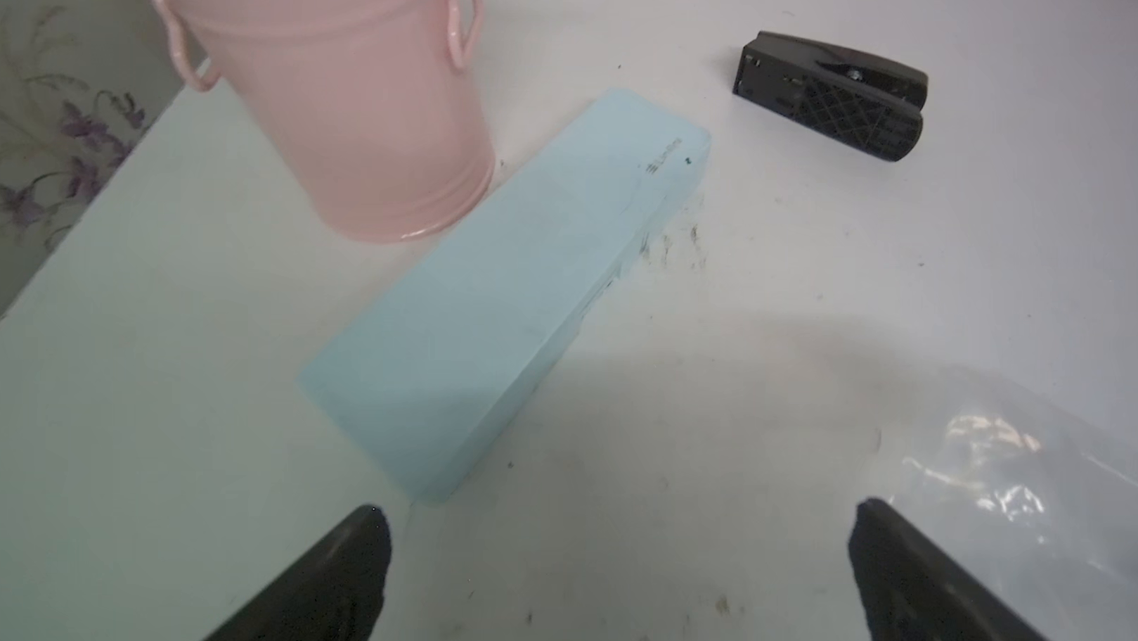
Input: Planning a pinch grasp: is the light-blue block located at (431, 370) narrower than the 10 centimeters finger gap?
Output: Yes
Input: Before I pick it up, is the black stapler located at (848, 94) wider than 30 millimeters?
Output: Yes
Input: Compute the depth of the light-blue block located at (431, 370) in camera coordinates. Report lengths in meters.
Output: 0.17 meters
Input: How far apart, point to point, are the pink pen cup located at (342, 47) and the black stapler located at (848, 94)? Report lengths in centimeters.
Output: 24 centimeters
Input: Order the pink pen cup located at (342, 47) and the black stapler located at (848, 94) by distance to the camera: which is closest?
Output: The pink pen cup
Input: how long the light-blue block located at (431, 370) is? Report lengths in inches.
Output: 7 inches
